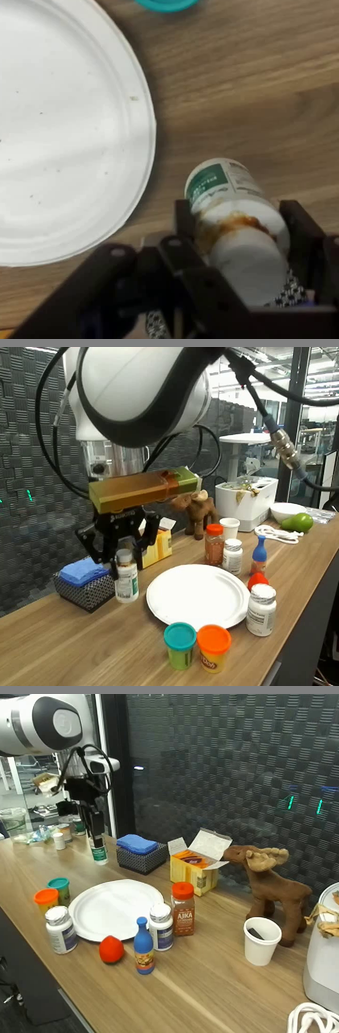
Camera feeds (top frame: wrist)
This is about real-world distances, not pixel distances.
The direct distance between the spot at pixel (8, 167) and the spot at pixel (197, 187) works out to 17cm.
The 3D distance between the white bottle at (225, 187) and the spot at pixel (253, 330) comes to 9cm.
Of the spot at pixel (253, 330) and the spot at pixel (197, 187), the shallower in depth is the spot at pixel (253, 330).
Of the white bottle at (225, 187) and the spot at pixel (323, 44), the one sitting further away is the spot at pixel (323, 44).
